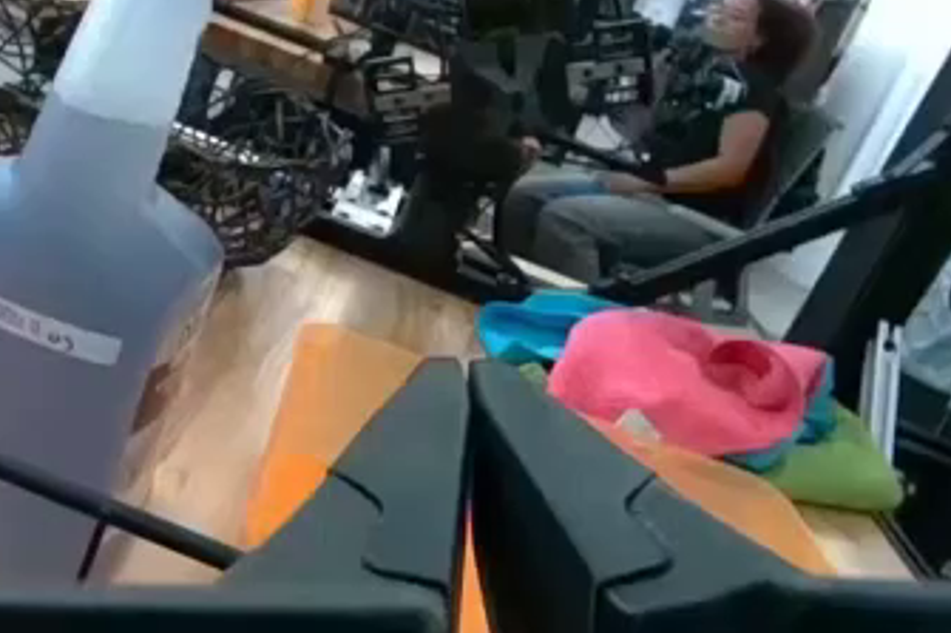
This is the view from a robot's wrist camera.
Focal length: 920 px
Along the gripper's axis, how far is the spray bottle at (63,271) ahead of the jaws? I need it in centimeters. 15.8
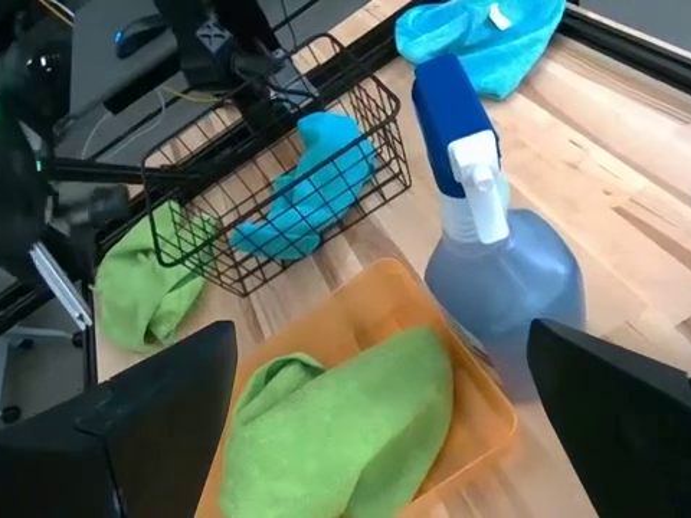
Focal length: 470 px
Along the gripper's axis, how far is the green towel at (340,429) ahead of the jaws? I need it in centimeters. 17.4
